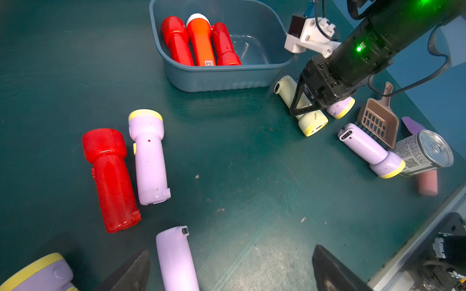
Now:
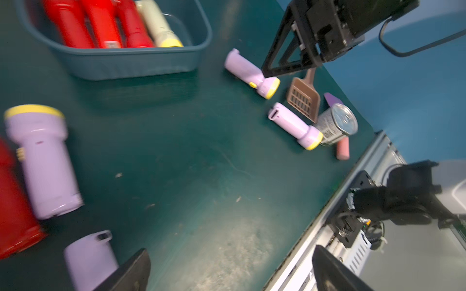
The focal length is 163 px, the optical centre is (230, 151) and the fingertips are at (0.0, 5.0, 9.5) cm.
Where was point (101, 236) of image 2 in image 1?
[183, 230]
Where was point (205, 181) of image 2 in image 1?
[271, 195]
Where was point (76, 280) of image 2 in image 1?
[163, 266]
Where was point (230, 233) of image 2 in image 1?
[293, 254]
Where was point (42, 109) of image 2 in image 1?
[153, 114]
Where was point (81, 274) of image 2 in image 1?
[167, 262]
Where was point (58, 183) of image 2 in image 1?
[157, 177]
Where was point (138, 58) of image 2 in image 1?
[229, 74]
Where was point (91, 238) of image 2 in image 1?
[177, 230]
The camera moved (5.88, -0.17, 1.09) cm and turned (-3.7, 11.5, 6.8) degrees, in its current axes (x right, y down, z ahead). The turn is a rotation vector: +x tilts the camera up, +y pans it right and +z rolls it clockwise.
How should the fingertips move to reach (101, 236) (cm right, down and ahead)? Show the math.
Match in image 1: (183, 230)
Lens distortion: small
Corrected for the turn = (183, 230) rotated by (3.7, -11.5, -6.8) degrees = (157, 230)
Disparity in x = 157 - 101 = 56 px
Pixels from centre = 157 - 230 = -73 px
Depth = (focal length * move right - pixels from centre * move ahead) / disparity = (163 * 5.88 - (-73) * 1.09) / 56 = (958.44 - (-79.57)) / 56 = 1038.01 / 56 = 18.5 cm
Right of the camera ~ -14.7 cm
Down from the camera ~ 9.1 cm
Offset = (right, down, depth) - fingertips = (-14.7, 9.1, 18.5) - (0.0, 5.0, 9.5) = (-14.7, 4.1, 9.0) cm
Between the fingers? no
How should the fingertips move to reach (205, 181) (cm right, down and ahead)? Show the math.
Match in image 1: (271, 195)
Lens distortion: small
Corrected for the turn = (271, 195) rotated by (3.7, -11.5, -6.8) degrees = (241, 180)
Disparity in x = 241 - 205 = 36 px
Pixels from centre = 241 - 230 = 11 px
Depth = (focal length * move right - pixels from centre * move ahead) / disparity = (163 * 5.88 - 11 * 1.09) / 36 = (958.44 - 11.99) / 36 = 946.45 / 36 = 26.3 cm
Right of the camera ~ -4.1 cm
Down from the camera ~ 4.6 cm
Offset = (right, down, depth) - fingertips = (-4.1, 4.6, 26.3) - (0.0, 5.0, 9.5) = (-4.1, -0.4, 16.8) cm
Between the fingers? no
